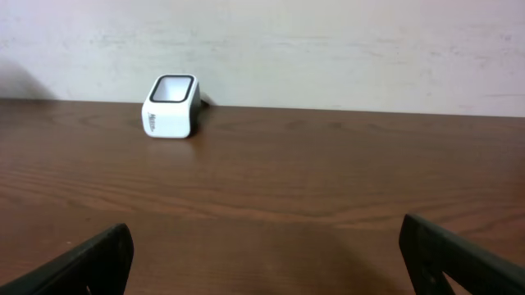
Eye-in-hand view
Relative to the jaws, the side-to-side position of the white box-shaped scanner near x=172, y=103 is 15.7 centimetres to the left.
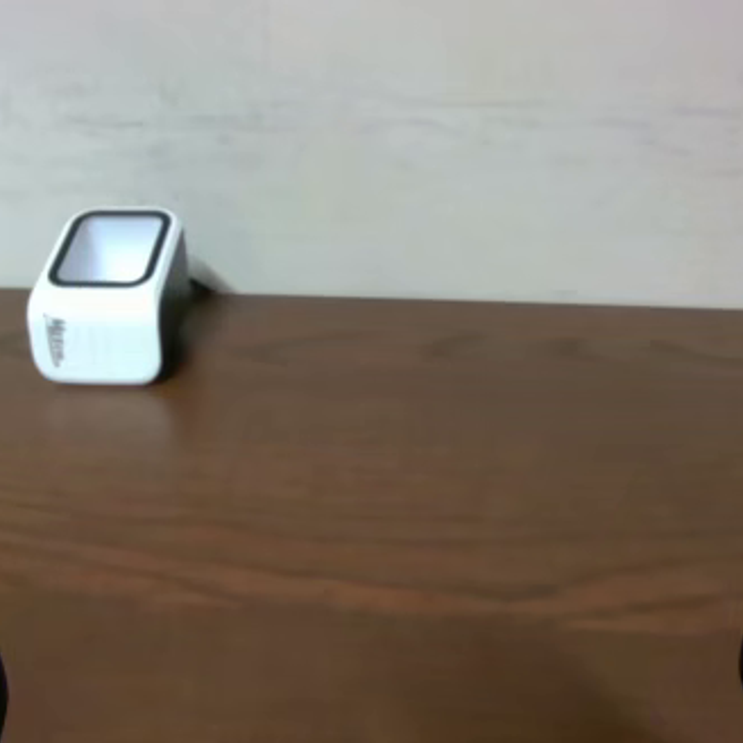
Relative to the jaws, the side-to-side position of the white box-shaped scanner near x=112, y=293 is 15.7 centimetres to the left.
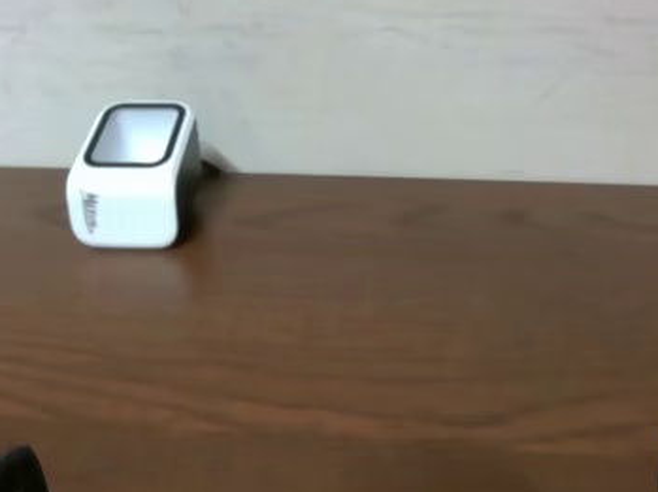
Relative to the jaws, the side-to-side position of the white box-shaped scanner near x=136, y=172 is 15.7 centimetres to the left.
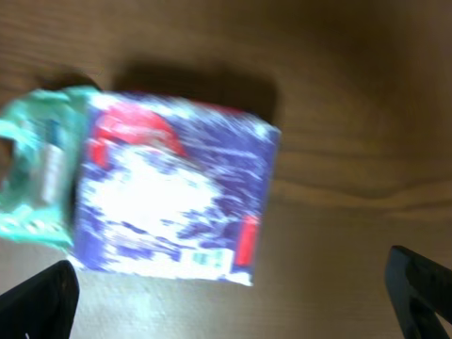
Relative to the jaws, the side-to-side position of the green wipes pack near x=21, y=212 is 13.2 centimetres to the left.
